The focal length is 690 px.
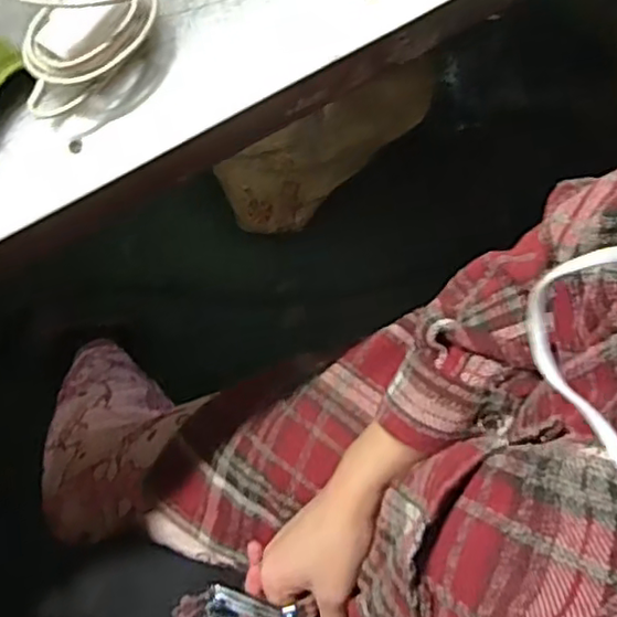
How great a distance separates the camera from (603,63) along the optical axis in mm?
982

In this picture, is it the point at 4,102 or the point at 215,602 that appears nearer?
the point at 4,102

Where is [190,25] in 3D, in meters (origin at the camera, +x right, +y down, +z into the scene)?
(-0.069, -0.166, 0.380)

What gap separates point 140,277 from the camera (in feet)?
4.200

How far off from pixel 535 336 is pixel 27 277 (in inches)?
47.56

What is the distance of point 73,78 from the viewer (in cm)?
35.7

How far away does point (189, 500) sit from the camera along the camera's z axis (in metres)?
0.625

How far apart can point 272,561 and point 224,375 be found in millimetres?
796

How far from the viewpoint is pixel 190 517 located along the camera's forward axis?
24.59 inches

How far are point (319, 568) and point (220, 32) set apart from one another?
36.4 cm

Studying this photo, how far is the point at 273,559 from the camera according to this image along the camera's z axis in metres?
0.537

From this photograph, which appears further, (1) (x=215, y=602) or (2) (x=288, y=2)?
(1) (x=215, y=602)

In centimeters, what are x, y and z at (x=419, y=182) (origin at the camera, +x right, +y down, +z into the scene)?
(20.9, -24.1, 127.2)

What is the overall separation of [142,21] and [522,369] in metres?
0.299

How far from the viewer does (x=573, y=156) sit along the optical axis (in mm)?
1169

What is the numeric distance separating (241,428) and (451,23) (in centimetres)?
36.7

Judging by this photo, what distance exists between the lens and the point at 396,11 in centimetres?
37.5

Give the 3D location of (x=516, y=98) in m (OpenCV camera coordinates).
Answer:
(0.373, -0.380, 1.193)

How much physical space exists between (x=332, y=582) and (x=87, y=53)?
0.378 metres

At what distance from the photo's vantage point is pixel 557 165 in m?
1.195
